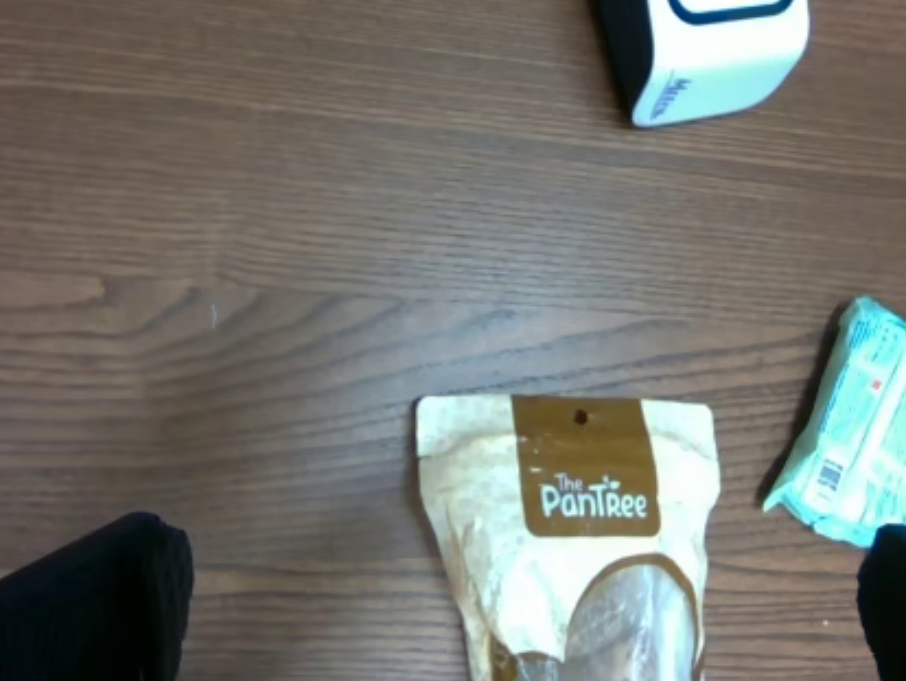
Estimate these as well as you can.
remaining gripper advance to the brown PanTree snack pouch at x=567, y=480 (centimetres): 17.8
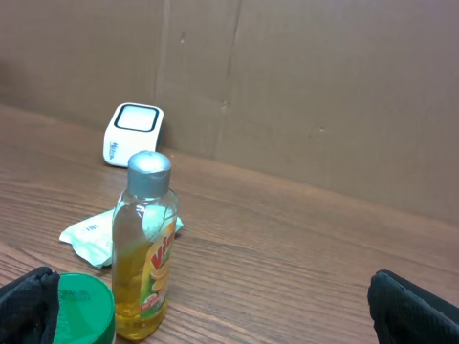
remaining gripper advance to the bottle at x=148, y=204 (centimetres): 12.2
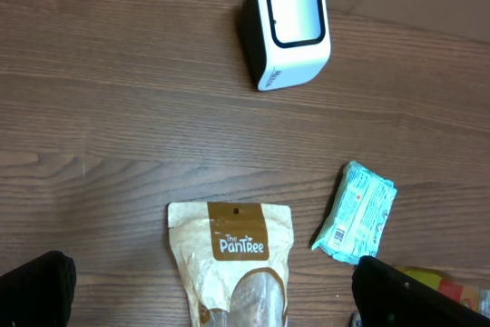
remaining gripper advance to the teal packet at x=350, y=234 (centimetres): 21.5
